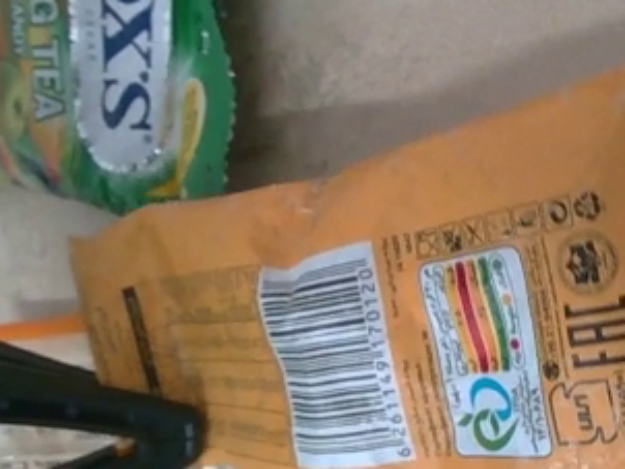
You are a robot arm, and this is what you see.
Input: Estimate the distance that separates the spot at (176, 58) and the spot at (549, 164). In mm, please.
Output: 126 millimetres
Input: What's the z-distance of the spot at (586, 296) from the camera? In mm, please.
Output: 135 millimetres.
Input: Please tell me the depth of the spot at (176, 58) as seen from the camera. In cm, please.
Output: 23.3 centimetres from the camera.
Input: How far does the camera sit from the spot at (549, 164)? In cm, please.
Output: Depth: 14.0 centimetres.
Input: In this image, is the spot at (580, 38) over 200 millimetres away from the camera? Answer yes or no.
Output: No
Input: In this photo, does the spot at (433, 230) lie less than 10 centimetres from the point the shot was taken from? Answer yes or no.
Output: No
